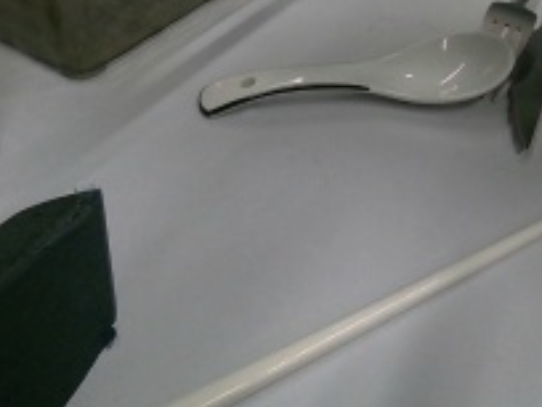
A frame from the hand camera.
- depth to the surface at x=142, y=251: 19 cm
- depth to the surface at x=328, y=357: 17 cm
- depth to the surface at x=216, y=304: 18 cm
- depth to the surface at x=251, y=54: 27 cm
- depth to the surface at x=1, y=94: 24 cm
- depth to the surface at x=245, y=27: 28 cm
